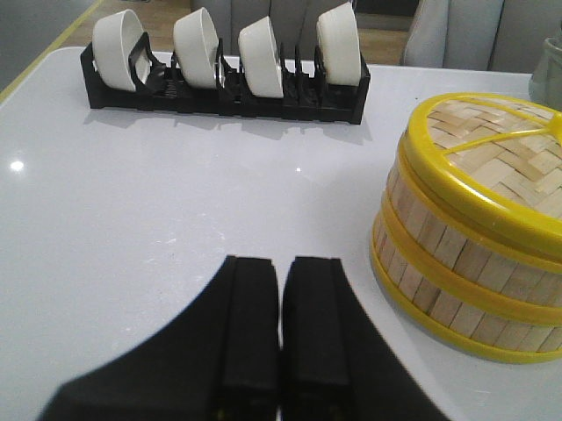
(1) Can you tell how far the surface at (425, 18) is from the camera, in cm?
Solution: 92.4 centimetres
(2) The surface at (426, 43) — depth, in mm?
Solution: 920 millimetres
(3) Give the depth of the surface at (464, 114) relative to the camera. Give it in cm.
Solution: 38.4 centimetres
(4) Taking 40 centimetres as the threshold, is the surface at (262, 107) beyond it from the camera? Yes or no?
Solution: yes
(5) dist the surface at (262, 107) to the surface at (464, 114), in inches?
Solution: 12.9 inches
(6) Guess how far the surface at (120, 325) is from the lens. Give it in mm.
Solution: 366 millimetres
